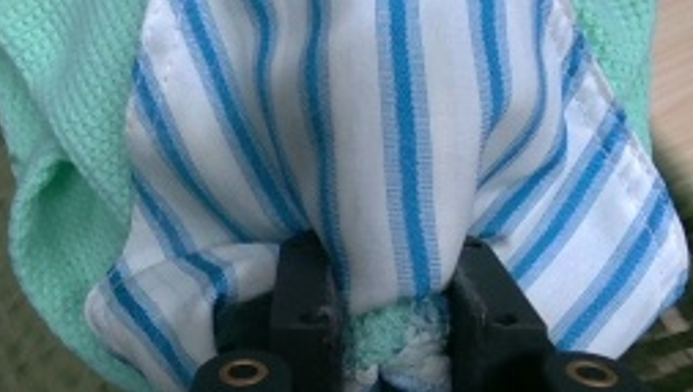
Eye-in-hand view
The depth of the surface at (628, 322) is 10.1 cm.
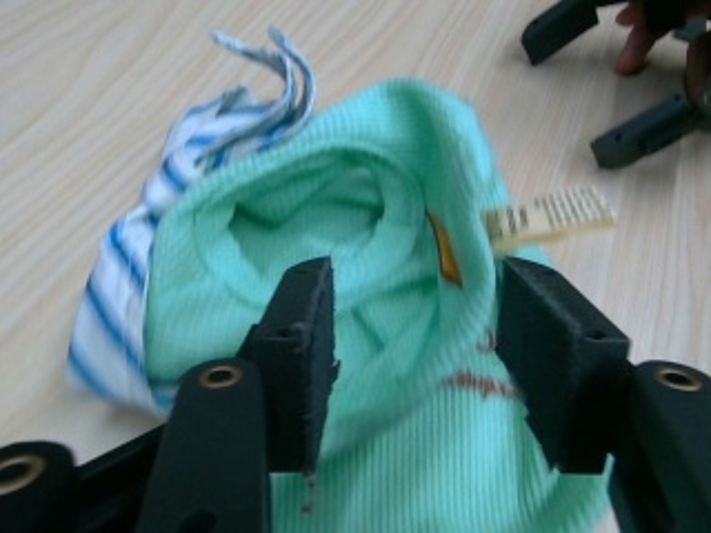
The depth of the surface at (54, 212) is 18.6 cm.
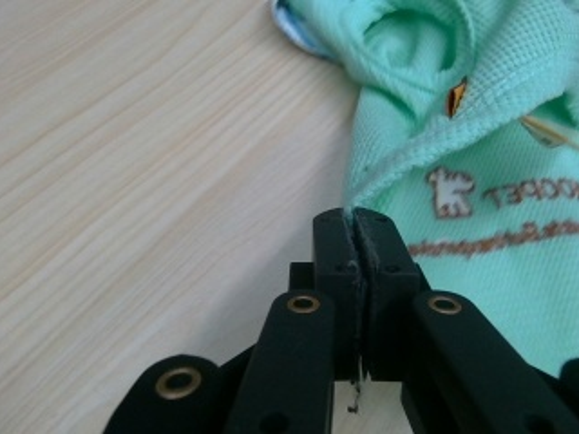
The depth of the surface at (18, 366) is 14.1 cm.
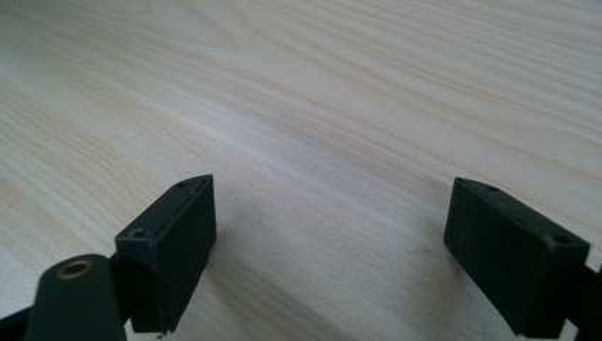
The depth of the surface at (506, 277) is 6.7 cm.
